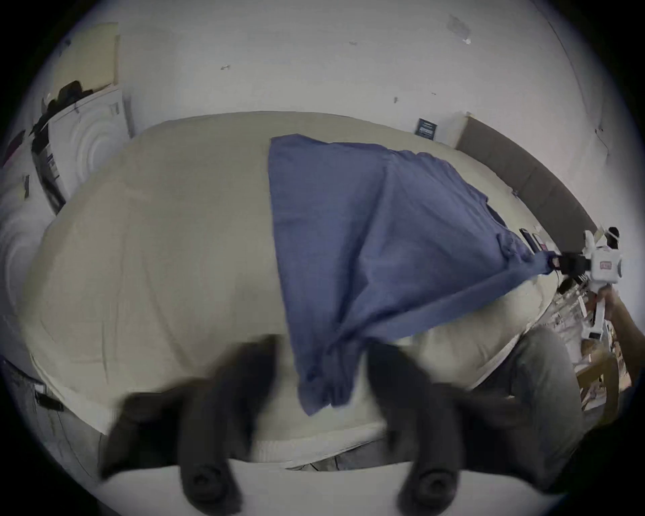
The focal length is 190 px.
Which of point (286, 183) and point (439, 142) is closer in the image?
point (286, 183)

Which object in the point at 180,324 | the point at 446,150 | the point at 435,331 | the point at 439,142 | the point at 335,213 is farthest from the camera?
the point at 439,142

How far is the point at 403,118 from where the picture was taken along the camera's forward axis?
0.949m

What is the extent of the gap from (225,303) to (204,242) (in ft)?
0.276

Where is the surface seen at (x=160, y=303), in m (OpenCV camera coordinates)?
(-0.158, 0.044, 0.138)

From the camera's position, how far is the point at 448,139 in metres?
1.075

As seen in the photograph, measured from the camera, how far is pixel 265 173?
29.8 centimetres

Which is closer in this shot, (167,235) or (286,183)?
(167,235)

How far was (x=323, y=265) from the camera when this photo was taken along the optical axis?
0.673ft

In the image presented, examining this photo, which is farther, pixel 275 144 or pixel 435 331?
pixel 275 144

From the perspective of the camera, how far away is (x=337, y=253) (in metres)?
0.218

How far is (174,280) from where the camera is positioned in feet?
0.513

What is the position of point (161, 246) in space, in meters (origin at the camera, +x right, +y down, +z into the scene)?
(-0.196, -0.015, 0.177)

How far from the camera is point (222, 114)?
701mm

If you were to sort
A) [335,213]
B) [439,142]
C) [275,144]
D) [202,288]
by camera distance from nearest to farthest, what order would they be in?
[202,288], [335,213], [275,144], [439,142]

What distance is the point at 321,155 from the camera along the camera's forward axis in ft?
1.193

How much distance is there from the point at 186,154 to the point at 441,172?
2.226 ft

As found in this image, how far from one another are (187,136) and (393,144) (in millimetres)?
713

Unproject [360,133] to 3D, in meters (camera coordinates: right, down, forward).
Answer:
(0.142, -0.468, 0.605)

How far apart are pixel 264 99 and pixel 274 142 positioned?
728mm

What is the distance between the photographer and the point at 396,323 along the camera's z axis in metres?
0.163

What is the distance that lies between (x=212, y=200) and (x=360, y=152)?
336 mm

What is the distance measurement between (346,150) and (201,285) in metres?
0.402
